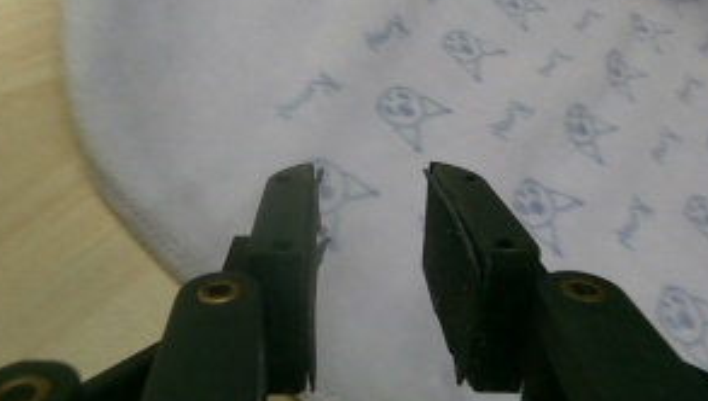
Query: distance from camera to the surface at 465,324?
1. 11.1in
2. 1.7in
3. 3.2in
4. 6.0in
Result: 3
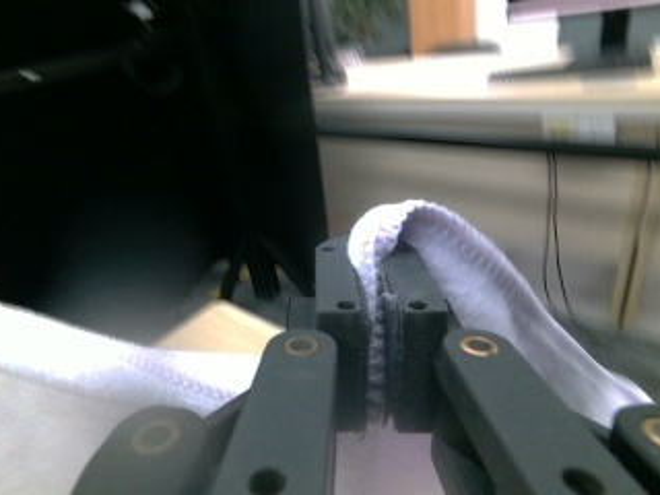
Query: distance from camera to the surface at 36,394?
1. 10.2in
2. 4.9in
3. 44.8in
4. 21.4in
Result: 2
